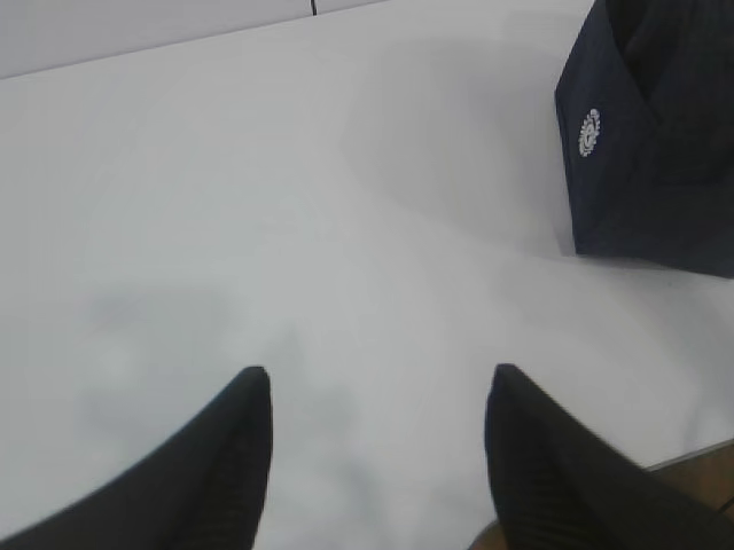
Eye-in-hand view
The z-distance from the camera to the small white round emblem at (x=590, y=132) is 432 mm.
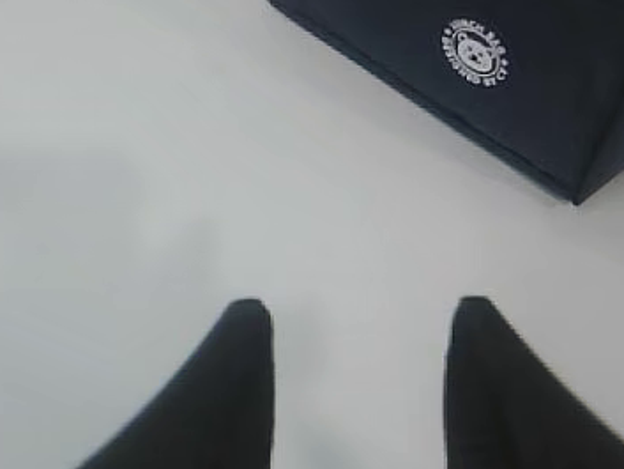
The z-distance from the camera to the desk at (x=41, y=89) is 451 mm.
